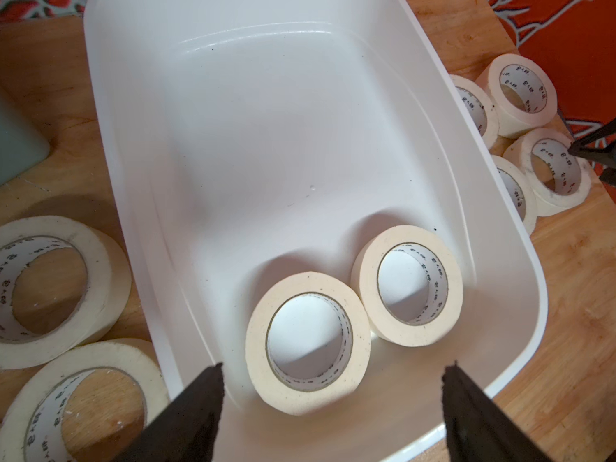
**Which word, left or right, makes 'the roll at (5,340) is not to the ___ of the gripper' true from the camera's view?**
Right

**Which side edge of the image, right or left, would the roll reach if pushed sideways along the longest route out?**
Right

